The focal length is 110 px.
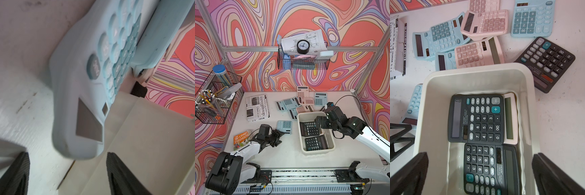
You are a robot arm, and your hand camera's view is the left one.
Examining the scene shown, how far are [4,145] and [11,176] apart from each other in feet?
0.061

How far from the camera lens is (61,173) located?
0.659 feet

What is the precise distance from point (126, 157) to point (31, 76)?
0.189m

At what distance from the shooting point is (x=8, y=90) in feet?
0.170

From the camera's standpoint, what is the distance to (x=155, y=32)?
193 mm

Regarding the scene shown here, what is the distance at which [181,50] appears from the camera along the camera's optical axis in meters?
0.648

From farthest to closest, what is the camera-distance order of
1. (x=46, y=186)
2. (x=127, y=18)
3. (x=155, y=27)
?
1. (x=155, y=27)
2. (x=46, y=186)
3. (x=127, y=18)

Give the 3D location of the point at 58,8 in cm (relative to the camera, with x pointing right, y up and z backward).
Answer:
(-2.1, 4.5, -5.7)

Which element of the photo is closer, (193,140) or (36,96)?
(36,96)

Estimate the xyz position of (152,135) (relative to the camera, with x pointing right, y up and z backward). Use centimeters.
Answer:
(8.1, -5.5, -20.0)

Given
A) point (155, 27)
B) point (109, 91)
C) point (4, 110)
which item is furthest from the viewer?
point (155, 27)

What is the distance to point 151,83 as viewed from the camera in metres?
0.876

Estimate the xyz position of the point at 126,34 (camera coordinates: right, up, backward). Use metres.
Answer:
(0.024, 0.051, -0.104)

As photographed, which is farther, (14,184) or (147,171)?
(147,171)

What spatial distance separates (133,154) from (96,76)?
16.5 centimetres

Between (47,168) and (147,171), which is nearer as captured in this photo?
(47,168)

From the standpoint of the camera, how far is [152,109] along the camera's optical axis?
212 millimetres

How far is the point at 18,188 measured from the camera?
7.0 cm

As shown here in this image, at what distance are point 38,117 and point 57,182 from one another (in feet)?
0.621

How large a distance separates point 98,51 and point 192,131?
190 millimetres

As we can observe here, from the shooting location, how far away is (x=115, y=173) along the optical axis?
7.9cm

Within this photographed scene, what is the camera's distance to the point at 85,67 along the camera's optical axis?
61mm

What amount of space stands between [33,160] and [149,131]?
0.571ft
